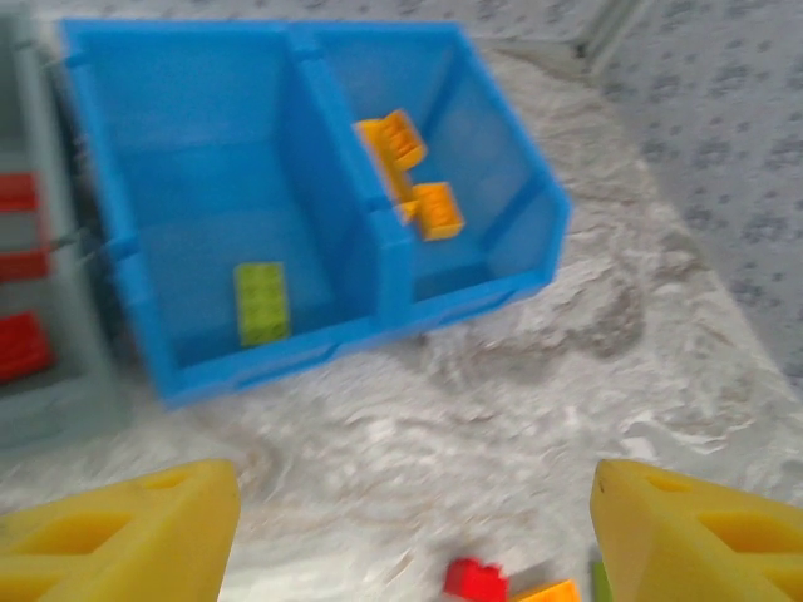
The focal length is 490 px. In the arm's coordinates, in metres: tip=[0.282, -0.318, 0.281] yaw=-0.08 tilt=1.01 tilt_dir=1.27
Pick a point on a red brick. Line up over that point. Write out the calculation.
Red brick: at (474, 581)
Spot straight below the gripper: (275, 554)
Offset right in the picture ≈ 0.122 m
Offset up in the picture ≈ -0.013 m
Picture right, in the arm's axes = (cos(yaw), sin(yaw)) = (cos(-0.08), sin(-0.08)) = (0.997, -0.080)
Picture up, in the arm's axes = (-sin(yaw), cos(yaw)) = (0.080, 0.997)
Move = offset right × picture right + offset up × picture up = 0.122 × (0.997, -0.080) + (-0.013) × (0.080, 0.997) = (0.121, -0.023) m
New position = tip + move = (0.282, -0.318) + (0.121, -0.023) = (0.403, -0.341) m
Distance to move = √(0.121² + (-0.023)²) = 0.123 m
Lined up to begin with (within 0.02 m)? 0.123 ≥ 0.02, so no
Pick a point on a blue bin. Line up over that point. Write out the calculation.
Blue bin: at (270, 358)
Spot straight below the gripper: (275, 554)
Offset right in the picture ≈ -0.024 m
Offset up in the picture ≈ 0.105 m
Picture right, in the arm's axes = (cos(yaw), sin(yaw)) = (cos(-0.08), sin(-0.08)) = (0.997, -0.080)
Picture up, in the arm's axes = (-sin(yaw), cos(yaw)) = (0.080, 0.997)
Move = offset right × picture right + offset up × picture up = -0.024 × (0.997, -0.080) + 0.105 × (0.080, 0.997) = (-0.016, 0.107) m
New position = tip + move = (0.282, -0.318) + (-0.016, 0.107) = (0.266, -0.211) m
Distance to move = √((-0.016)² + 0.107²) = 0.108 m
Lined up to begin with (within 0.02 m)? 0.108 ≥ 0.02, so no
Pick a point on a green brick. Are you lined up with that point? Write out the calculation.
Green brick: at (261, 302)
Spot straight below the gripper: (275, 554)
Offset right in the picture ≈ -0.034 m
Offset up in the picture ≈ 0.161 m
Picture right, in the arm's axes = (cos(yaw), sin(yaw)) = (cos(-0.08), sin(-0.08)) = (0.997, -0.080)
Picture up, in the arm's axes = (-sin(yaw), cos(yaw)) = (0.080, 0.997)
Move = offset right × picture right + offset up × picture up = -0.034 × (0.997, -0.080) + 0.161 × (0.080, 0.997) = (-0.021, 0.163) m
New position = tip + move = (0.282, -0.318) + (-0.021, 0.163) = (0.261, -0.155) m
Distance to move = √((-0.021)² + 0.163²) = 0.164 m
Lined up (within 0.02 m)? 0.164 ≥ 0.02, so no
